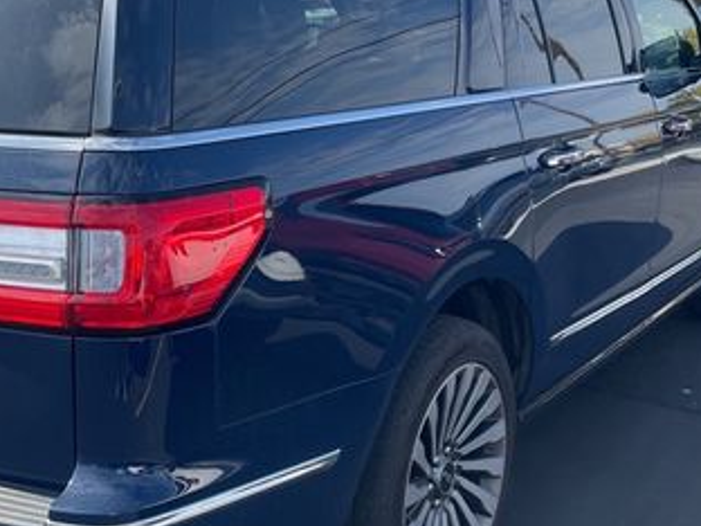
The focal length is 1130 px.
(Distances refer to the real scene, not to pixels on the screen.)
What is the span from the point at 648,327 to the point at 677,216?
0.46 metres

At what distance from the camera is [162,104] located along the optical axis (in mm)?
2151

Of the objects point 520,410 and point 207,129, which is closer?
point 207,129

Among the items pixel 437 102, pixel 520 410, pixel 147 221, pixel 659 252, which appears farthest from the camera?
pixel 659 252

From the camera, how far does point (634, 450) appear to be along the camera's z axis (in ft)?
14.7

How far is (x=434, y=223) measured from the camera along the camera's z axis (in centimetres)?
285

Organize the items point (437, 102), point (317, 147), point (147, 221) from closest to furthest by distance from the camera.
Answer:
point (147, 221)
point (317, 147)
point (437, 102)

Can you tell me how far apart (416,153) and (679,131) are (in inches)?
83.9

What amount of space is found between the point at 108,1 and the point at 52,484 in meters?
0.94

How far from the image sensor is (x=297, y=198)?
7.83 ft

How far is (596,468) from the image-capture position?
431 cm

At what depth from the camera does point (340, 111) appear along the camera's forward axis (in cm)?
264

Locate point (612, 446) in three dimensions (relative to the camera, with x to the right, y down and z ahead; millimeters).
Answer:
(1001, 705, 4520)

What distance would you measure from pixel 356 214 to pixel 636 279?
211 centimetres

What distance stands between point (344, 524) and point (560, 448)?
200cm

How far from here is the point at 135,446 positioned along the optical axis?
210cm

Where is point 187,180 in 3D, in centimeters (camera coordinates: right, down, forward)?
(-31, -16, 213)

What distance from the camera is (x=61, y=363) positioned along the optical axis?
2077 millimetres

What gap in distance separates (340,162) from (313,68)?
0.79ft

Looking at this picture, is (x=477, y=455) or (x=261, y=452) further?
(x=477, y=455)

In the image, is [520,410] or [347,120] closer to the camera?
[347,120]

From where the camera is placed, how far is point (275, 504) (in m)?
2.39

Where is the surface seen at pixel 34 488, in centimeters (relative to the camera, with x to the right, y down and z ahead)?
(-61, 44, 216)
